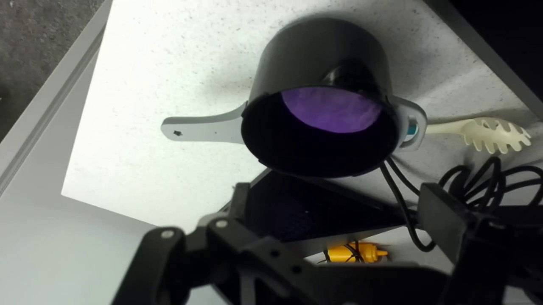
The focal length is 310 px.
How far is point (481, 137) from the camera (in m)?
0.304
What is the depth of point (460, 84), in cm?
26.8
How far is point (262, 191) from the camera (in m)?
0.483
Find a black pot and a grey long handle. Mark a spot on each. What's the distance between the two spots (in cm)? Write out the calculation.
Black pot: at (325, 125), depth ≈ 23.2 cm
Grey long handle: at (215, 128), depth ≈ 24.6 cm
Difference across the image ≈ 8.4 cm
Depth difference = 24.6 - 23.2 = 1.4 cm
Distance = √(difference across the image² + depth difference²) = √(8.4² + 1.4²) = 8.5 cm
